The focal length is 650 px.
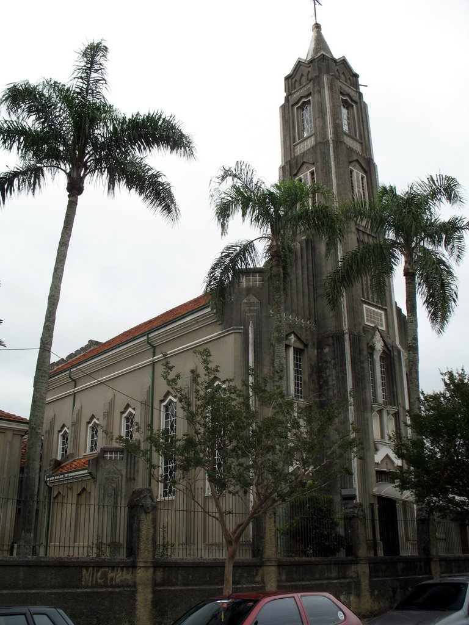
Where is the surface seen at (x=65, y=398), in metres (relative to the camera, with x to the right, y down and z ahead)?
(-9.09, 4.62, 34.75)

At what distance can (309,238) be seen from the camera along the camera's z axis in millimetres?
26656

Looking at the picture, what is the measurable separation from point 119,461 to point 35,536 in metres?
6.98

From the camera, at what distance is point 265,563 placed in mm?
15688

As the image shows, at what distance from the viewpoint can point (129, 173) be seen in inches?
734

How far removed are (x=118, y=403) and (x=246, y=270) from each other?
11.4 m

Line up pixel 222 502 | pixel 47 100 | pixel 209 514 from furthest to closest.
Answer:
pixel 222 502 → pixel 47 100 → pixel 209 514

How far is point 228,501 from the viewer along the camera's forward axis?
2045 cm

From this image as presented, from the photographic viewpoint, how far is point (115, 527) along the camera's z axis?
25062mm

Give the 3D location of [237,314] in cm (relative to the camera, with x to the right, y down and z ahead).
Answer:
(12, 8, 2314)

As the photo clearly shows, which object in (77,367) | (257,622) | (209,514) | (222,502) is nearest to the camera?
(257,622)

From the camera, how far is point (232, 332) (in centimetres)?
2292

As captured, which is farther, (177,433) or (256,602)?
(177,433)

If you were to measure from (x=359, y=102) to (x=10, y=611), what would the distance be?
2937 centimetres

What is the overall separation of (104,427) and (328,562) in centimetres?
1553

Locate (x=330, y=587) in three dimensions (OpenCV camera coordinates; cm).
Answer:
(249, 718, 1686)

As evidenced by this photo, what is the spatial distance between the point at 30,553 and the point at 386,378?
16.4 metres

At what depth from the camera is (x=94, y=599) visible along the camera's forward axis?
41.5 feet

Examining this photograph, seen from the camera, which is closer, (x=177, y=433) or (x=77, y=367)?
(x=177, y=433)

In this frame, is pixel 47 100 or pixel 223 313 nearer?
pixel 47 100

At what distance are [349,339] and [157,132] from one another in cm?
1077

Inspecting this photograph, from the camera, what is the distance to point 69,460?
104 feet

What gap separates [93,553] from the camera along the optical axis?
76.6 ft
